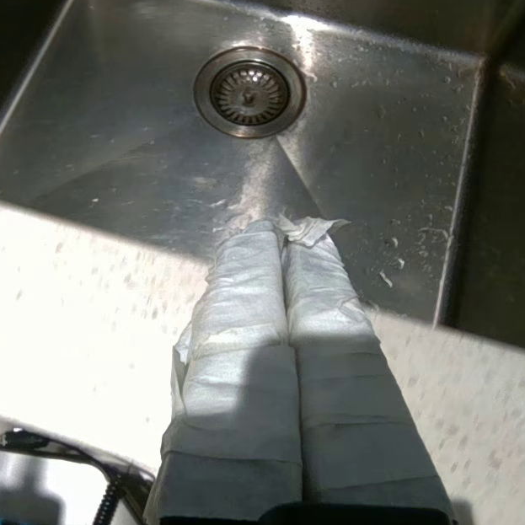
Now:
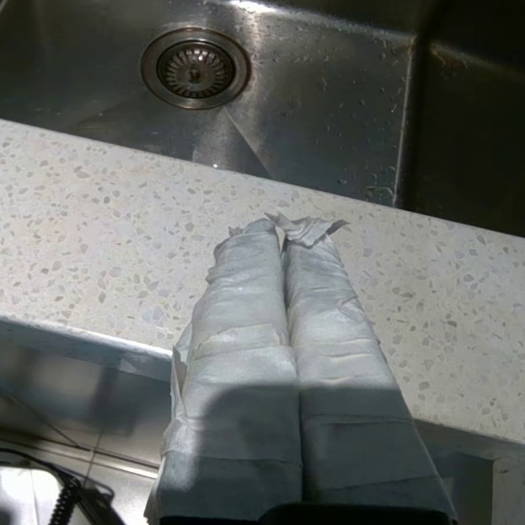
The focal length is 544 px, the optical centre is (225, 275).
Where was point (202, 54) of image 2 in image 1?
[257, 75]
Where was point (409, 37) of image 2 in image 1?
[478, 59]
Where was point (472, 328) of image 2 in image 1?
[515, 470]
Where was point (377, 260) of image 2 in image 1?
[422, 390]
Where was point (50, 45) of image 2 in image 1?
[105, 66]
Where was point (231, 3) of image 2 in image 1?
[288, 20]
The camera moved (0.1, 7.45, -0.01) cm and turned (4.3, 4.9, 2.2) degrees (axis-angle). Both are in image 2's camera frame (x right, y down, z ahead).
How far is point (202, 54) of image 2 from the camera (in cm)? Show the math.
Same point in image 1: (257, 75)
Lens distortion: small
With the camera's turn undone = (257, 75) rotated by (-4.3, -4.9, -2.2) degrees = (203, 120)
Shift in y = 120 - 54 = 66 px
Pixels from centre = 120 - 275 = -155 px
Depth = (focal length * move down - pixels from centre * move ahead) / shift = (544 * 7.45 - (-155) * (-0.01)) / 66 = (4052.8 - 1.55) / 66 = 4051.25 / 66 = 61.4 cm
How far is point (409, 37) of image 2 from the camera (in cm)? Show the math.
Same point in image 1: (478, 59)
Lens distortion: small
With the camera's turn undone = (478, 59) rotated by (-4.3, -4.9, -2.2) degrees = (411, 103)
Shift in y = 103 - 37 = 66 px
Pixels from centre = 103 - 275 = -172 px
Depth = (focal length * move down - pixels from centre * move ahead) / shift = (544 * 7.45 - (-172) * (-0.01)) / 66 = (4052.8 - 1.72) / 66 = 4051.08 / 66 = 61.4 cm
